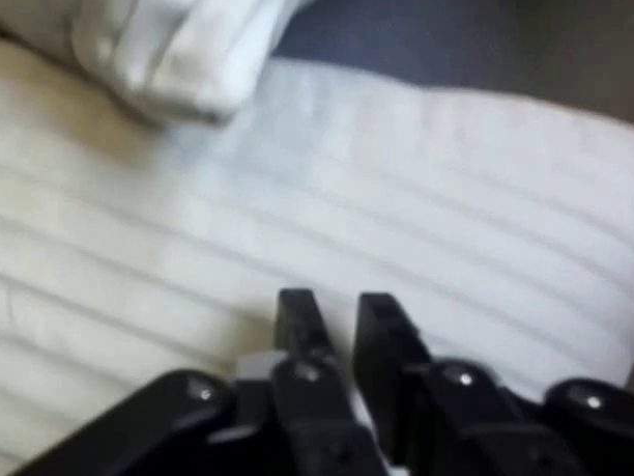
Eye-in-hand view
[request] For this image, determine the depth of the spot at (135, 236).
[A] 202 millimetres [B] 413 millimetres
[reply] [A]
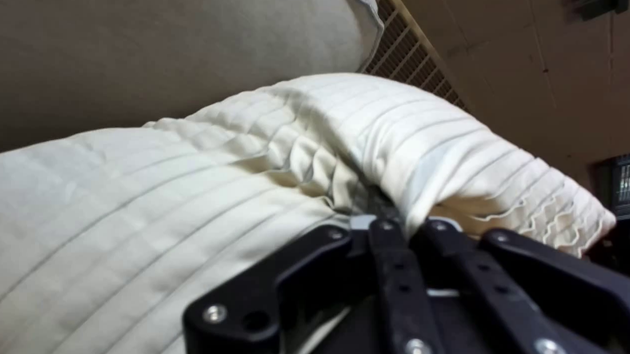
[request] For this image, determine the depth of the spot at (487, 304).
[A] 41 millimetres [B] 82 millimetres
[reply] [B]
